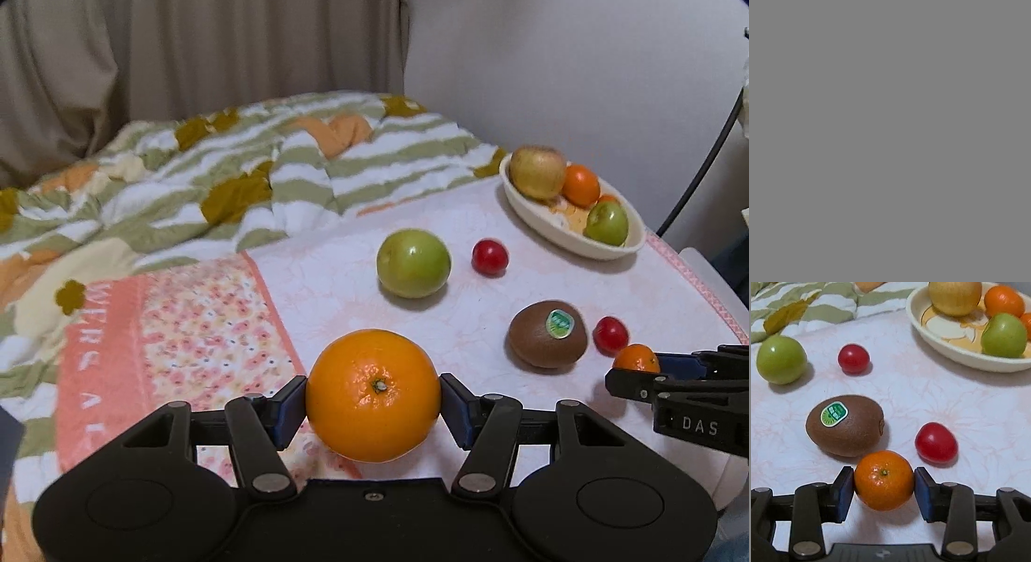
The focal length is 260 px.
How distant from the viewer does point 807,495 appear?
91 millimetres

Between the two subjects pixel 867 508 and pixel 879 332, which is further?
pixel 879 332

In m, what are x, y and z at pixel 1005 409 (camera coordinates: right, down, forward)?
(0.113, -0.012, 0.240)

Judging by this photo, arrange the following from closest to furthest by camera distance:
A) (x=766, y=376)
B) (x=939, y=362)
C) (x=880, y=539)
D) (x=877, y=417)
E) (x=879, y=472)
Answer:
1. (x=879, y=472)
2. (x=880, y=539)
3. (x=877, y=417)
4. (x=766, y=376)
5. (x=939, y=362)

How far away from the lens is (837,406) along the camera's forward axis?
0.195 m

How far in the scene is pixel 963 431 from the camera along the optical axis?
228mm

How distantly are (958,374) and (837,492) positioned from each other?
207 mm

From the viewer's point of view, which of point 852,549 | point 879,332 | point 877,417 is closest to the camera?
point 852,549

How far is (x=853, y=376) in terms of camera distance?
273mm

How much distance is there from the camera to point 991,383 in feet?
0.856

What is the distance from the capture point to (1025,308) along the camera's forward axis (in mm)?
321

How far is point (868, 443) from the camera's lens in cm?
19.5

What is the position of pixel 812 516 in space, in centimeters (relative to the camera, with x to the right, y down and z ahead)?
(-2.4, 3.0, 7.6)

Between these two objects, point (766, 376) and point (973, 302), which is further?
point (973, 302)

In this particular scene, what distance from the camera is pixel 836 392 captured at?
260mm

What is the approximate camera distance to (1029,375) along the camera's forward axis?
0.875 feet

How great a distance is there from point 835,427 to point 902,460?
6.8 centimetres

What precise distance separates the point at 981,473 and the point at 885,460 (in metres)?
0.103

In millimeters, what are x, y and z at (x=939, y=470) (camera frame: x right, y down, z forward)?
(39, 39, 207)

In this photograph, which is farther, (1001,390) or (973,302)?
(973,302)

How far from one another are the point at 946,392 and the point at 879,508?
157 mm

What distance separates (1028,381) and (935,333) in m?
0.126

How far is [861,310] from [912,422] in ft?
1.932
